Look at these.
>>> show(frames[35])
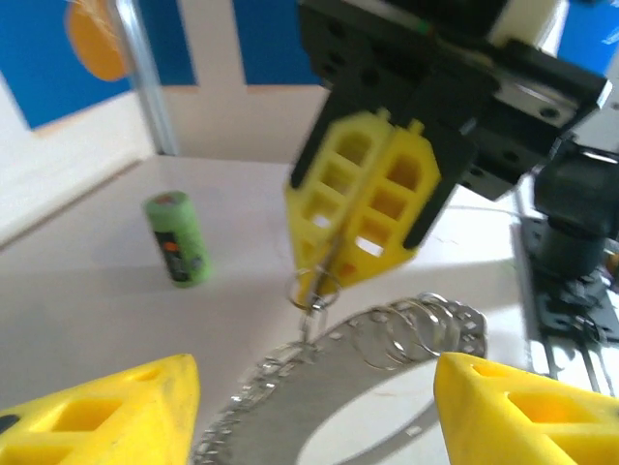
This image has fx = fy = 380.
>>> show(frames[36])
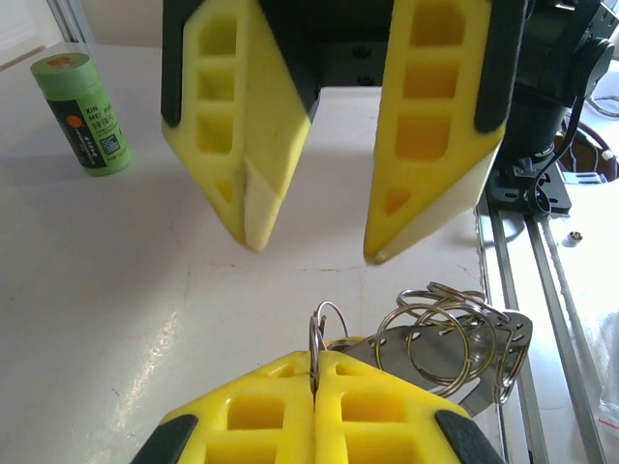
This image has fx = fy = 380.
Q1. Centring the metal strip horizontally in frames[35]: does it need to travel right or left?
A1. Right.

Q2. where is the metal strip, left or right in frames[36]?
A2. Right.

